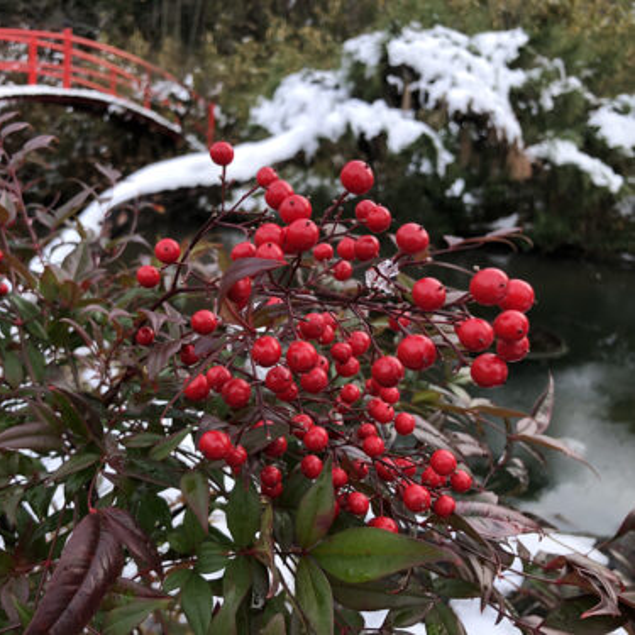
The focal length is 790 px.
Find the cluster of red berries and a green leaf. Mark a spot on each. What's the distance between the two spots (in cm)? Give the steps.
Cluster of red berries: at (339, 349), depth ≈ 35.7 cm
Green leaf: at (371, 554), depth ≈ 33.6 cm
Difference across the image ≈ 8.7 cm
Depth difference = 35.7 - 33.6 = 2.1 cm
Total distance = sqrt(difference across the image^2 + depth difference^2) = sqrt(8.7^2 + 2.1^2) = 8.9 cm
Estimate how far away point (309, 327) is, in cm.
34.7
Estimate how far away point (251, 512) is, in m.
0.349
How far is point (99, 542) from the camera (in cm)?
33.3
